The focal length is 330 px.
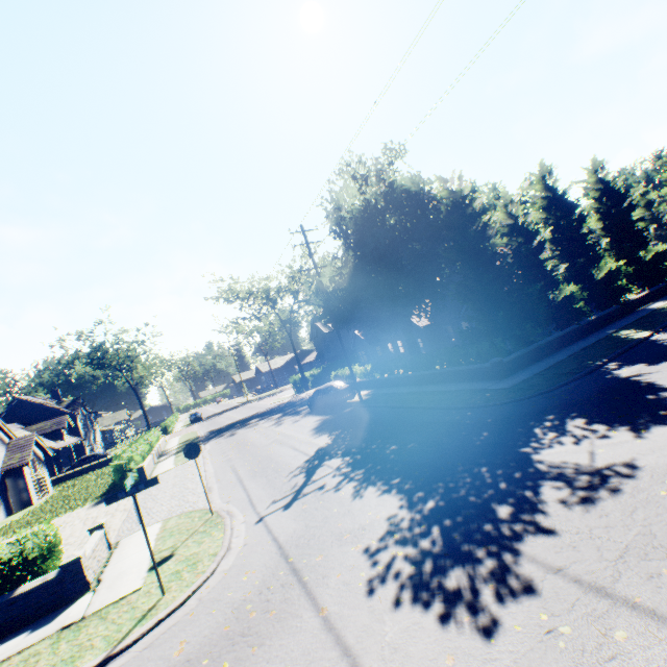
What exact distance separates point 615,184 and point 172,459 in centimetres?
3718

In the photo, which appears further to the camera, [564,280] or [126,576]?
[564,280]

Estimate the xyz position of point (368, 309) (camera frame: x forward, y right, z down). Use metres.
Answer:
(22.50, 2.36, -1.65)

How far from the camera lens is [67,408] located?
4550cm

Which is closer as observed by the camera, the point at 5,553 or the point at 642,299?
the point at 5,553

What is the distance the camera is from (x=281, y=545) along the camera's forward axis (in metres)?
7.32

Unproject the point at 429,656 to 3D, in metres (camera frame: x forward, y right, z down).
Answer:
(3.83, 1.11, 3.70)

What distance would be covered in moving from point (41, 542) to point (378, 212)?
63.3 ft

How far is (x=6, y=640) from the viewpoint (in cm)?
715

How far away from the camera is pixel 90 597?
776 cm

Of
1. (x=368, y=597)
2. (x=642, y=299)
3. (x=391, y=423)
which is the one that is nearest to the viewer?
(x=368, y=597)

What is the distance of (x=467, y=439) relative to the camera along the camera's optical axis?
31.7ft

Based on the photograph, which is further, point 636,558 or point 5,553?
point 5,553

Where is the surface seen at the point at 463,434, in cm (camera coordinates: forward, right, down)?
(1016, 395, 307)

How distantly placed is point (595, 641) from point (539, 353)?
585 inches

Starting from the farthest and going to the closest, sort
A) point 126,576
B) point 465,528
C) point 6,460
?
point 6,460 → point 126,576 → point 465,528

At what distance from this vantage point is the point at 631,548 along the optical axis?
4332mm

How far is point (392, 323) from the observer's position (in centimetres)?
2102

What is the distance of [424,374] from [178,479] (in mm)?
14336

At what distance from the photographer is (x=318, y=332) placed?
5422 centimetres

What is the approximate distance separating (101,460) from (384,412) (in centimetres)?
3411

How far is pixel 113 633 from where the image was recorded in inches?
241

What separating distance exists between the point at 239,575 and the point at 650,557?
672 cm
